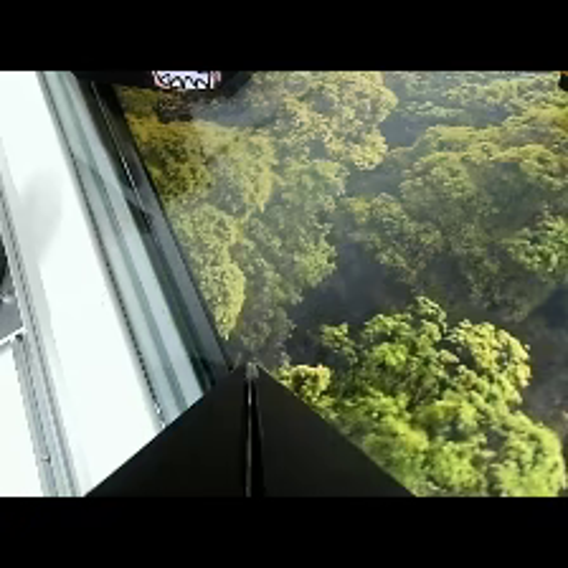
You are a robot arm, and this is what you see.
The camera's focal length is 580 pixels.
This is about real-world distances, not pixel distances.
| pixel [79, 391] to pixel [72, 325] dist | 6.6 centimetres |
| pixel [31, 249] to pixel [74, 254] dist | 5.6 centimetres |
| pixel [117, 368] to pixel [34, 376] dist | 8.8 centimetres |
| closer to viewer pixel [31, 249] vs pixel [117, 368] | Pixel [117, 368] |
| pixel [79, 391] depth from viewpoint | 49.1 centimetres |
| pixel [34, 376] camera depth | 51.6 centimetres |
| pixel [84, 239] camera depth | 56.1 centimetres |
